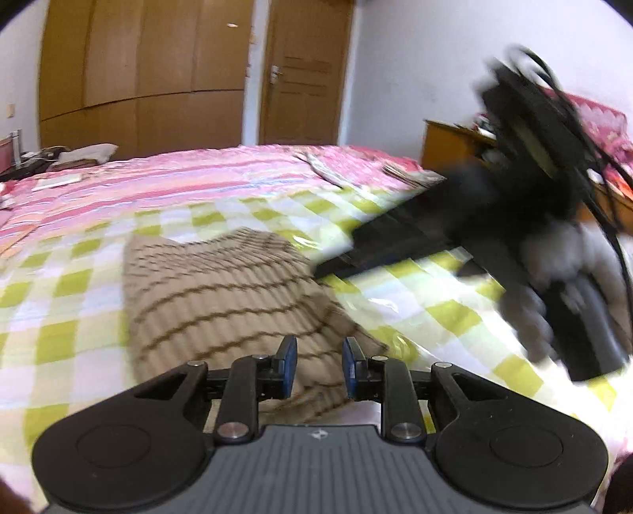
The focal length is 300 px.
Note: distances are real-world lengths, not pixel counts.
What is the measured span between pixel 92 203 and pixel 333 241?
60.0 centimetres

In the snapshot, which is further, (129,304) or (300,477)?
(129,304)

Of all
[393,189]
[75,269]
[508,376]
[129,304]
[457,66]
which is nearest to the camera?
[129,304]

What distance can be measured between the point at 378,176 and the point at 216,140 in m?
1.657

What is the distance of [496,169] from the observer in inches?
4.64

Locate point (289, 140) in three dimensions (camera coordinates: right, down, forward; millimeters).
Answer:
(-317, -1390, 2816)

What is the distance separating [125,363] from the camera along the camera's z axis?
21.4cm

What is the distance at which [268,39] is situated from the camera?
210.8 centimetres

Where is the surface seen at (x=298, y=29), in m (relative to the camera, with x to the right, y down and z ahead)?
(-0.218, -2.434, 2.161)

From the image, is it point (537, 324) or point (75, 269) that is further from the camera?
point (75, 269)

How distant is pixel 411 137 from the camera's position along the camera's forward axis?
221.2 cm

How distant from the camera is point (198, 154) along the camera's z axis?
1014mm

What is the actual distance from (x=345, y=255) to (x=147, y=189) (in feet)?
2.170

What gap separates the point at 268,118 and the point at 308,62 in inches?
29.63

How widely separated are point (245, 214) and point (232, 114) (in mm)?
1923

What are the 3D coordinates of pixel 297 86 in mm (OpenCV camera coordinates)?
(-229, -1901, 2525)

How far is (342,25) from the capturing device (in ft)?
7.519

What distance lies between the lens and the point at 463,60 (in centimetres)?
152.3

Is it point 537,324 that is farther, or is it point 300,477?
point 537,324

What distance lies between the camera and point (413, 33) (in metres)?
1.813

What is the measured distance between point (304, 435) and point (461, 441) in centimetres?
3.6

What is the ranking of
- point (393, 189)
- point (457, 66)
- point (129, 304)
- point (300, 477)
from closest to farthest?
1. point (300, 477)
2. point (129, 304)
3. point (393, 189)
4. point (457, 66)

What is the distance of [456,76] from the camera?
163.3cm
